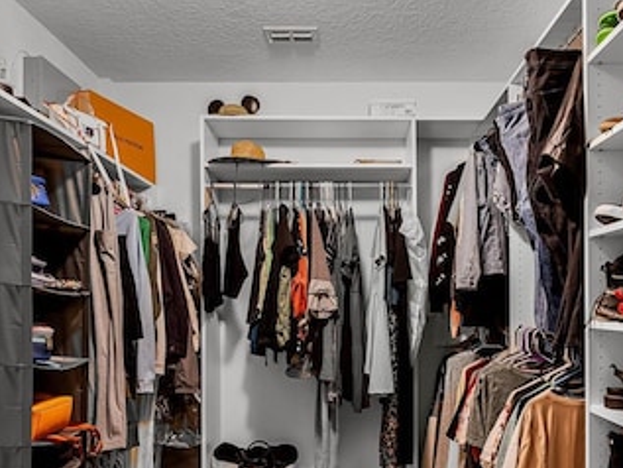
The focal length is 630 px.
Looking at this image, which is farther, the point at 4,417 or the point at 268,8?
the point at 268,8

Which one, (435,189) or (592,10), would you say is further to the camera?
(435,189)

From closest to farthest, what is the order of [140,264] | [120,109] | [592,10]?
[592,10] < [140,264] < [120,109]

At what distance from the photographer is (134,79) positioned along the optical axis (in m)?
3.80

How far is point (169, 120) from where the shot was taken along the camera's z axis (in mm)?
3818

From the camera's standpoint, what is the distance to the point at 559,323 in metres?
1.84

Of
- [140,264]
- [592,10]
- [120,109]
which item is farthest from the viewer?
[120,109]

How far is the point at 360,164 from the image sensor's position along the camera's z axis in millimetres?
3382

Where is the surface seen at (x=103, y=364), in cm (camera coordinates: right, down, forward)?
(-77, 49, 238)

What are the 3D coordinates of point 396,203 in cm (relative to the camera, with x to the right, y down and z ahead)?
(47, -16, 347)

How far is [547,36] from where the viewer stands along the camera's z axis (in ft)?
7.40

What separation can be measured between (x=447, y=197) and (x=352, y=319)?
0.77 m

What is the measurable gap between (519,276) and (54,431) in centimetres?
180

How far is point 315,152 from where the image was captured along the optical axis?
3774 millimetres

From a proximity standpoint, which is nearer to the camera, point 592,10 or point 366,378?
point 592,10

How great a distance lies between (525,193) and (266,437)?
2226 mm

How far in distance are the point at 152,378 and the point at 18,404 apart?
2.92 ft

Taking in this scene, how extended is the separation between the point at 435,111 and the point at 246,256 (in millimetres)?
1387

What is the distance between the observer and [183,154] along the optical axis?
379cm

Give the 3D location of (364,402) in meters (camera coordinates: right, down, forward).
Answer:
(0.27, 0.85, 3.13)

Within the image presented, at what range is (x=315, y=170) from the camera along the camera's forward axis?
3.45m

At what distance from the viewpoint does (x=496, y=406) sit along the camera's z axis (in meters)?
2.11

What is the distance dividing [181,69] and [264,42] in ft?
2.03
